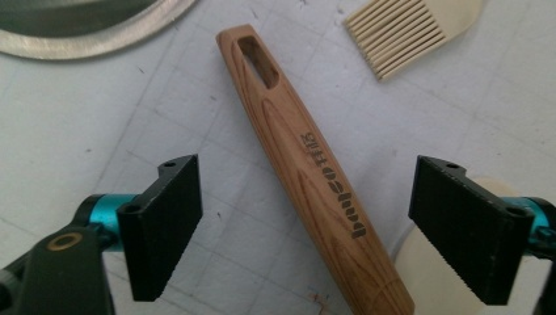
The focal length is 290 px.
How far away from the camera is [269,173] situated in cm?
11.7

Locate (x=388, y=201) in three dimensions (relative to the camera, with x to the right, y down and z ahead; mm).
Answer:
(46, 18, 117)

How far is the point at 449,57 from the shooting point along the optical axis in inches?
4.64

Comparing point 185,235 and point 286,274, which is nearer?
point 185,235

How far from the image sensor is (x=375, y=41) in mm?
115

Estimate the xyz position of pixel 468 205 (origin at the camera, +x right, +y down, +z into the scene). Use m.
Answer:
(0.046, 0.012, 0.069)

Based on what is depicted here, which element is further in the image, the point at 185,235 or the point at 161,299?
the point at 161,299

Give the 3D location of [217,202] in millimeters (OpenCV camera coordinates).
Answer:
(-25, 19, 116)

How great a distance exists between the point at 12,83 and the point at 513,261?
176 millimetres

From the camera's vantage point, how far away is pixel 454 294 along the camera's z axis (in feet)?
0.383

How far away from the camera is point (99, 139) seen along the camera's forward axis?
116 millimetres

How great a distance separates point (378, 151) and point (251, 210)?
0.058m

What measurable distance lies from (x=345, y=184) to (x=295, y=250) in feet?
0.124

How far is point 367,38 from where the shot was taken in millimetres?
116

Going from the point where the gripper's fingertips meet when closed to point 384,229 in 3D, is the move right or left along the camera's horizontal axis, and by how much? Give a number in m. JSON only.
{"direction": "right", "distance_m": 0.034}

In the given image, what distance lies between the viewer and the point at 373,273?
0.302 ft

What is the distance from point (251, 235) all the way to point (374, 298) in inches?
2.00

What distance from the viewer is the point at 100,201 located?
69mm

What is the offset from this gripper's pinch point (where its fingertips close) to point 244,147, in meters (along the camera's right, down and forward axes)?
(-0.023, -0.011, 0.003)

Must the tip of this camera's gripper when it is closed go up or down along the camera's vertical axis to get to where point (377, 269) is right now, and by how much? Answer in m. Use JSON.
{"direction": "down", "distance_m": 0.029}

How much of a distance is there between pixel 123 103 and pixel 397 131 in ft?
0.372

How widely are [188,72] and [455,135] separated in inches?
4.48

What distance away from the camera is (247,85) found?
0.336 ft

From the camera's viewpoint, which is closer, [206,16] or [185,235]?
[185,235]

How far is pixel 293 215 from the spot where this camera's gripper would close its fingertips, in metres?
0.017
